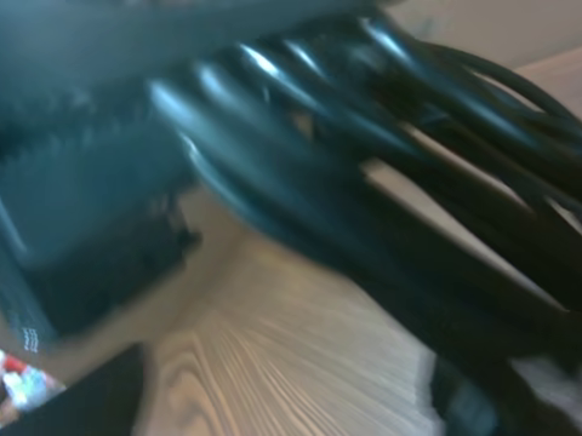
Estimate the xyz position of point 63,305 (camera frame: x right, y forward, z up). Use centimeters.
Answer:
(-5.1, 8.9, -2.0)

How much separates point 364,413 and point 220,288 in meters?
0.486

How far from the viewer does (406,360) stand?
0.343m

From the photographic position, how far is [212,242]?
860mm

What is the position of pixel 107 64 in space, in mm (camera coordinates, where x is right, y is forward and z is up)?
(-29, 62, 24)

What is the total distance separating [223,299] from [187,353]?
11.1cm

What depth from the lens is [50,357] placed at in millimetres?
742

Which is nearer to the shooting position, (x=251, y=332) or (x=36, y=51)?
(x=36, y=51)

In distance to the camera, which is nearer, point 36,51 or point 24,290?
point 36,51

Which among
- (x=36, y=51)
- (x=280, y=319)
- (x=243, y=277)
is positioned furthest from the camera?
(x=243, y=277)

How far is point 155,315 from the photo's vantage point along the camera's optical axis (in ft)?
2.679

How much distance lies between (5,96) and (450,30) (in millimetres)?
617

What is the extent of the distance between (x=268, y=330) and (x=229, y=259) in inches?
12.94

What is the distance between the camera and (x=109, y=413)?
0.071m

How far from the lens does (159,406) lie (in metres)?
0.636

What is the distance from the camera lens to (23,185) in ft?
0.242

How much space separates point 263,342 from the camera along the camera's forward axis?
53.2 cm
